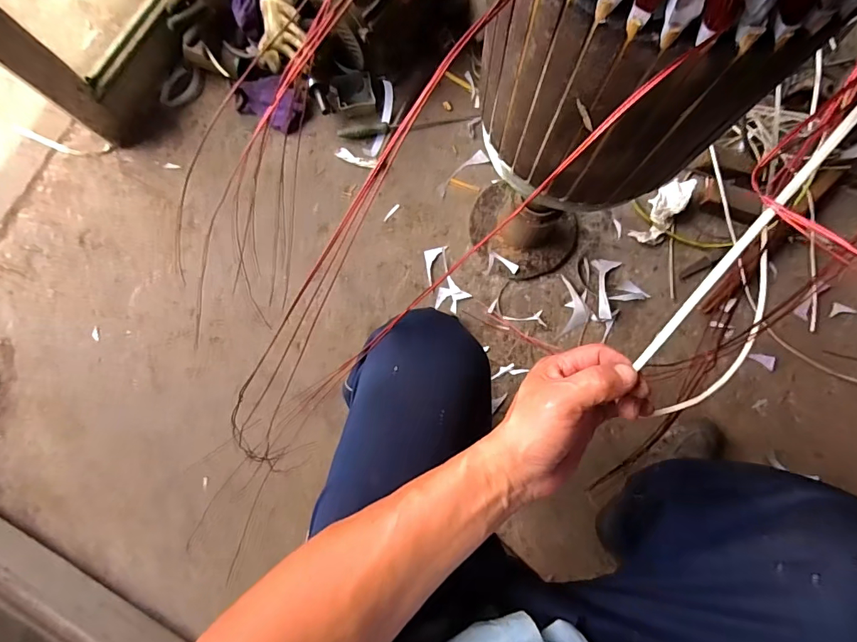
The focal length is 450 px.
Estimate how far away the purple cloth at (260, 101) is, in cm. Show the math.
Edge pixels: (239, 85), (304, 116)
Real size ≈ 14.4 cm
Apparent size = √((304 − 239)² + (116 − 85)²) = 72 px
Distance = focal length × real size / apparent size = 450 × 14.4 / 72 = 90.0 cm
